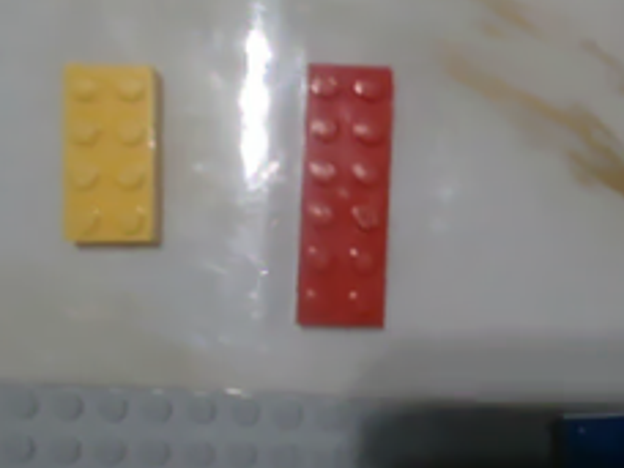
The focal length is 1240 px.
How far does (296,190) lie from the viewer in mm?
234

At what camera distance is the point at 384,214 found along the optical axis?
0.756 ft

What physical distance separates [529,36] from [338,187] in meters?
0.047

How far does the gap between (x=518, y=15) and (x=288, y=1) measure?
0.144 ft

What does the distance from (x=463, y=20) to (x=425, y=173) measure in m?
0.030

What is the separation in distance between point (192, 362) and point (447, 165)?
0.061m

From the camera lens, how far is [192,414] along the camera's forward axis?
231mm

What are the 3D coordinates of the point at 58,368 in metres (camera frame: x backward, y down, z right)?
(-0.233, 0.025, -0.047)

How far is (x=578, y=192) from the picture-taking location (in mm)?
234

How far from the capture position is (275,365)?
23.3 centimetres

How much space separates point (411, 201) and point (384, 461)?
4.9cm

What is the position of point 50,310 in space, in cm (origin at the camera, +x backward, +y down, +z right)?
(-23.4, 1.4, -4.8)

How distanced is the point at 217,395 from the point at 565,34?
95mm

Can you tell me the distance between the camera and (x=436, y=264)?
0.765ft

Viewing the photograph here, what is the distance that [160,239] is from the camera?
9.18 inches

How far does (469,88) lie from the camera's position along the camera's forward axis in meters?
0.235

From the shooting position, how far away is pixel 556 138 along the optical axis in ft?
0.768

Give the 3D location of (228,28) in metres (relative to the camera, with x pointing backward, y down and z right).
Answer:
(-0.236, -0.039, -0.016)
